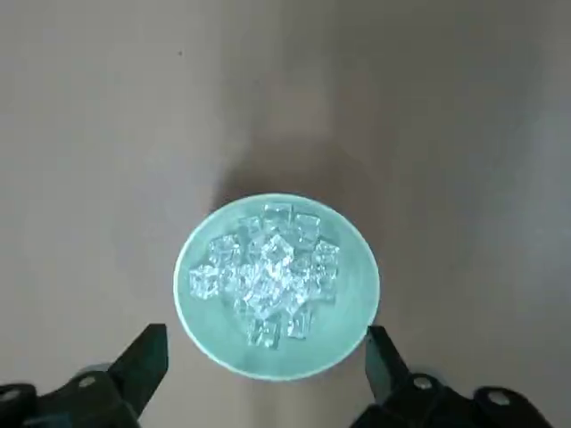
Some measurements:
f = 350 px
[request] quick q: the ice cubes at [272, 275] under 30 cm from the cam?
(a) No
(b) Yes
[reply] (b) Yes
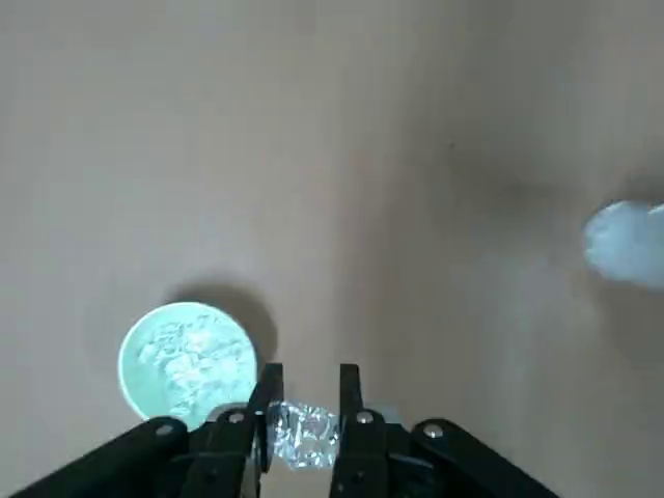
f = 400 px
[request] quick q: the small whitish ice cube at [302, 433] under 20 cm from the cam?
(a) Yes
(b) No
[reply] (a) Yes
